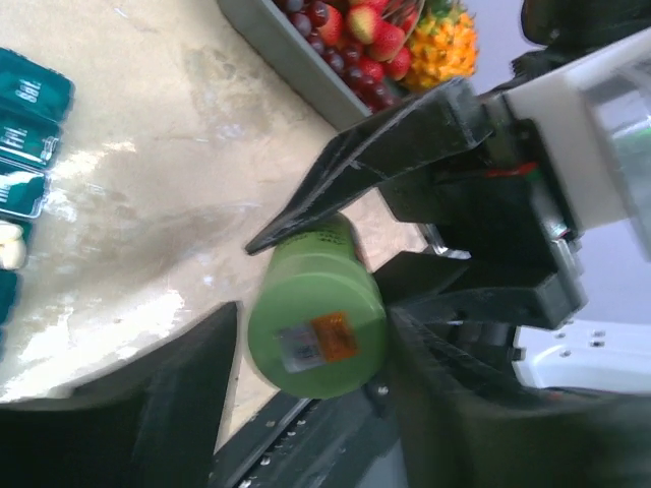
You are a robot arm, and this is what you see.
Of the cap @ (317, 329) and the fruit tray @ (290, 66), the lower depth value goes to the cap.
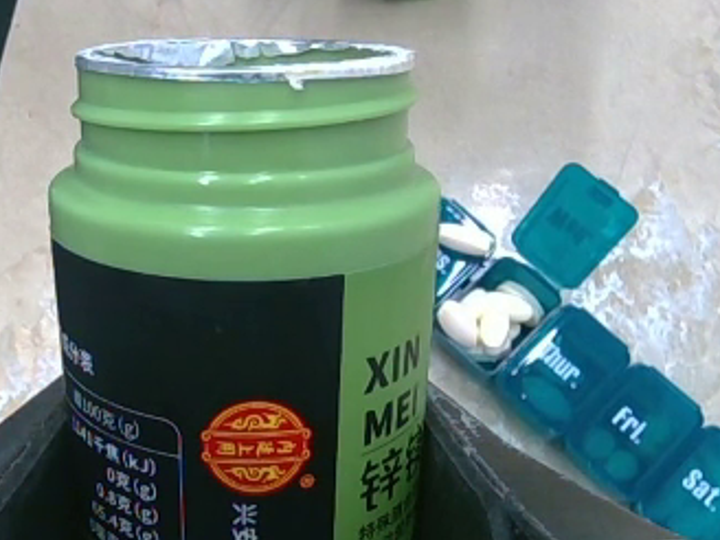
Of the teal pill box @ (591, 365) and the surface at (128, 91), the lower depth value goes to the surface at (128, 91).
